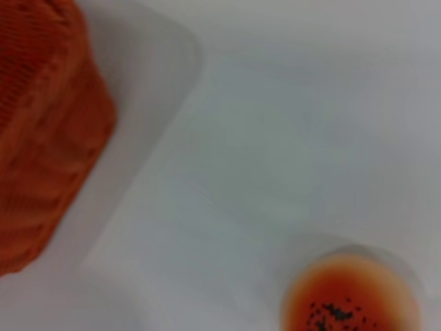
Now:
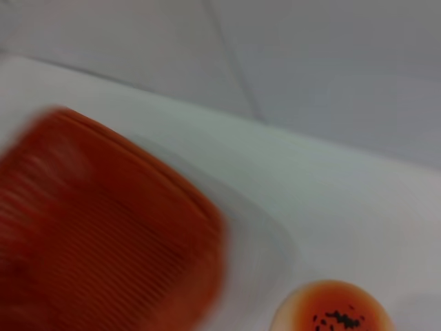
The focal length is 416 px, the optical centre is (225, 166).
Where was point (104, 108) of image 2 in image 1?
out of view
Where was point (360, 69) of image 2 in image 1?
out of view
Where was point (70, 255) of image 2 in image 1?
out of view
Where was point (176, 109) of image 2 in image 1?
out of view
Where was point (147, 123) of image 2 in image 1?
out of view
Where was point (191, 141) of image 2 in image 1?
out of view
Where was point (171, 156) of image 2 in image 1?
out of view
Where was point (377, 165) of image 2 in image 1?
out of view
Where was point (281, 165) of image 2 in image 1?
out of view
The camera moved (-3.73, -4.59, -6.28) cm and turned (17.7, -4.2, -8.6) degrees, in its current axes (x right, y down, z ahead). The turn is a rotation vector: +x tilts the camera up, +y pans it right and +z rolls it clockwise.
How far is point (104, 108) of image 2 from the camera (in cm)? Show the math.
In image 1: out of view, so can't triangulate
Estimated depth ≈ 58.8 cm
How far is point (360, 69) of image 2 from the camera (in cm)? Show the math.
In image 1: out of view, so can't triangulate
Estimated depth ≈ 30.7 cm
